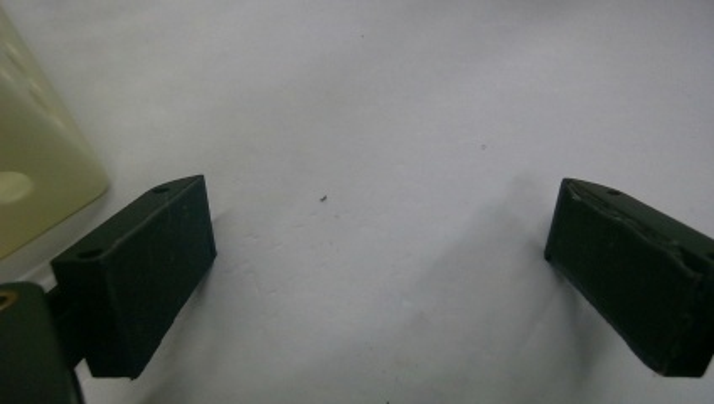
- estimated depth of the surface at (511, 123) (cm): 11.6
- the surface at (305, 349) or the surface at (625, 159) farther away: surface at (625, 159)
- the surface at (415, 69) ↔ the surface at (625, 159) distance (cm): 7.2
- depth reading for the surface at (436, 118) (cm): 11.6
- lens-to-surface at (506, 219) distance (cm): 10.3
- depth at the surface at (415, 69) (cm): 12.4
